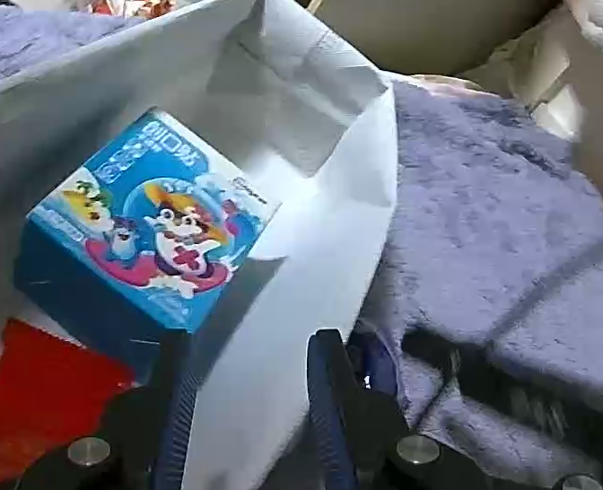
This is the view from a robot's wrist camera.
Operator: Which is the closer of the two, the spot at pixel [355, 115] or the spot at pixel [62, 468]?
A. the spot at pixel [355, 115]
B. the spot at pixel [62, 468]
Robot: B
Operator: Quick one: depth of the spot at pixel [458, 109]?
A. 0.242 m
B. 0.605 m
C. 0.383 m
D. 0.956 m
Robot: B
Operator: How far is the spot at pixel [104, 216] from where the picture was taken?
A. 0.449 m
B. 0.213 m
C. 0.101 m
Robot: B
Operator: From the camera's point of view, is the spot at pixel [408, 251] or the spot at pixel [600, 345] farther away?
A. the spot at pixel [408, 251]
B. the spot at pixel [600, 345]
Robot: B
Operator: How far into the scene is the spot at pixel [452, 147], counting from the camera?
A. 0.313 m
B. 0.844 m
C. 0.514 m
D. 1.384 m
Robot: C
Operator: The spot at pixel [600, 345] to the spot at pixel [355, 115], how far?
A. 0.581 m
B. 0.353 m
C. 0.957 m
Robot: B
Operator: I want to know how far the spot at pixel [408, 251] is from the spot at pixel [458, 109].
A. 0.271 m
B. 0.521 m
C. 0.141 m
D. 1.001 m
Robot: A
